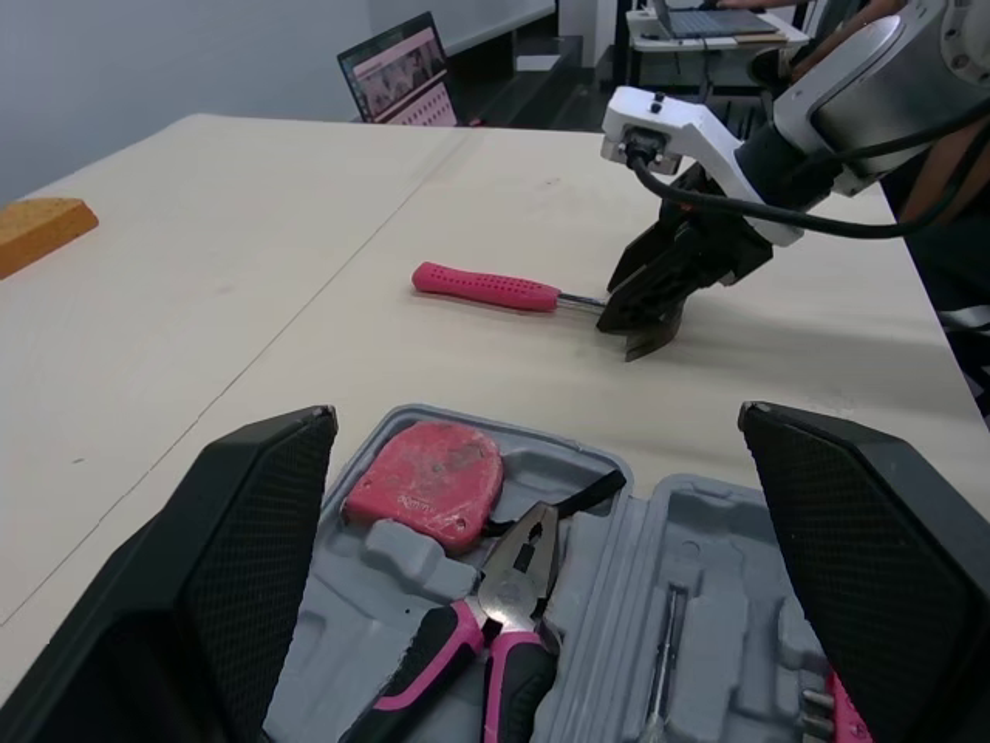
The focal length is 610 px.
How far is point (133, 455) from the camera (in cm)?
31.6
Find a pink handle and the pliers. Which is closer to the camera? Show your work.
Pink handle: pixel (511, 293), depth ≈ 38.7 cm
Pliers: pixel (500, 618), depth ≈ 21.5 cm
Compare the depths: 21.5 < 38.7
Answer: pliers
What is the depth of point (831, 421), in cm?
8.2
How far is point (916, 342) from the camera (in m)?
0.339
